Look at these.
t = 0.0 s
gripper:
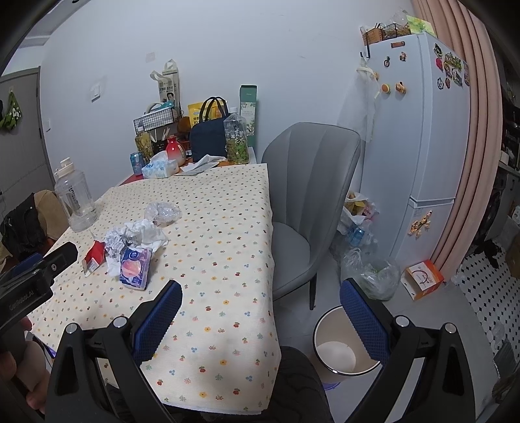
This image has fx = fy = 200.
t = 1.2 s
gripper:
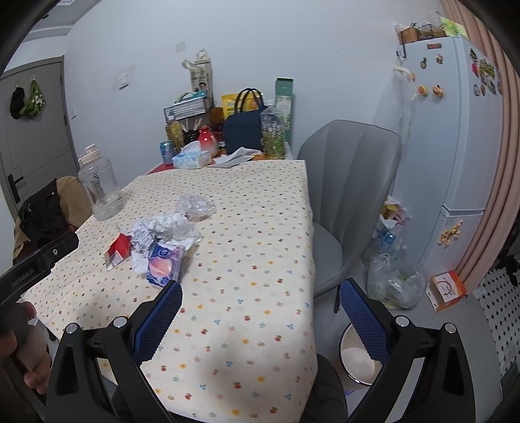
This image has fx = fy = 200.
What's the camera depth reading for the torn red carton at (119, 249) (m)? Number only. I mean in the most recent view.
0.330
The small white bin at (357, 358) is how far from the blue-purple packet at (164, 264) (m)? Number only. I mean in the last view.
0.747
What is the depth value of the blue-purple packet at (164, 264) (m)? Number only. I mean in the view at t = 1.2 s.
0.275
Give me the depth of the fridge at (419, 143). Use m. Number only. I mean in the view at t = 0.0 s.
0.646
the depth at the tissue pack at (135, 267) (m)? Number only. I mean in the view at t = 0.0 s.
0.277
